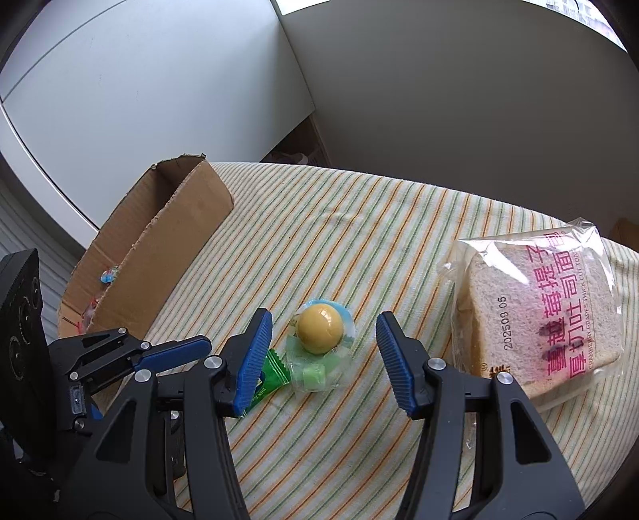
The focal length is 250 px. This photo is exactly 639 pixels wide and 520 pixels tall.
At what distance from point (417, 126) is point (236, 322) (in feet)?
1.943

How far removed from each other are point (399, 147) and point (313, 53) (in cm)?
34.9

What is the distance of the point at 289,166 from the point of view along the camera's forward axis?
25.3cm

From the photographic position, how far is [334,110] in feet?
2.013

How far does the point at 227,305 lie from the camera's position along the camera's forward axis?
0.176 meters

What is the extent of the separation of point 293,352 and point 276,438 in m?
0.056

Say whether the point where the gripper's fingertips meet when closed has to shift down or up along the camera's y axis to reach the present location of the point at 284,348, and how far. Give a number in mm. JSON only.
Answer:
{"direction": "down", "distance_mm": 23}

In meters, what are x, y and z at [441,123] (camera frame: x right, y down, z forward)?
(0.287, -0.308, 0.475)

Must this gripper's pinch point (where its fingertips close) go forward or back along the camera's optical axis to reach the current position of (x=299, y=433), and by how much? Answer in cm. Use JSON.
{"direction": "back", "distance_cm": 1.8}

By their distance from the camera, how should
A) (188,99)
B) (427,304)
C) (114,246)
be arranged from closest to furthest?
(427,304), (114,246), (188,99)

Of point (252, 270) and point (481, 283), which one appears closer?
point (481, 283)

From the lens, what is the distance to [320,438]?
107 mm

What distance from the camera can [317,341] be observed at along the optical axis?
0.419ft

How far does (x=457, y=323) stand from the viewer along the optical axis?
0.353 feet

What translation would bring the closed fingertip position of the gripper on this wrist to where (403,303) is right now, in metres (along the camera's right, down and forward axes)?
(0.047, -0.007, 0.008)

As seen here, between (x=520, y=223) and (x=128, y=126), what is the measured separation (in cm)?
52.9

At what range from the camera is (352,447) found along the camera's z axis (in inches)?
3.93

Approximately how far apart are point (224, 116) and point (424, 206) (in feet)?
1.510

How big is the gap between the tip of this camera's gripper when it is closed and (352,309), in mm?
24

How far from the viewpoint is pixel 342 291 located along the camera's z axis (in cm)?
15.5

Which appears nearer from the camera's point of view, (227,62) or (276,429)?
(276,429)

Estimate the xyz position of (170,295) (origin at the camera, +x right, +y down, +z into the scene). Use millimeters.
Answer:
(-144, 40, 203)

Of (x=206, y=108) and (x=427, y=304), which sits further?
(x=206, y=108)

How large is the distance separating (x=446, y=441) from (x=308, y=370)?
0.089 metres

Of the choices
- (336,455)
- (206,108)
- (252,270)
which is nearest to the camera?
(336,455)

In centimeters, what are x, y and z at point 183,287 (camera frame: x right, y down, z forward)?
(-12.7, 3.2, 20.2)

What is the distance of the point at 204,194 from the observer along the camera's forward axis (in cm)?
20.5
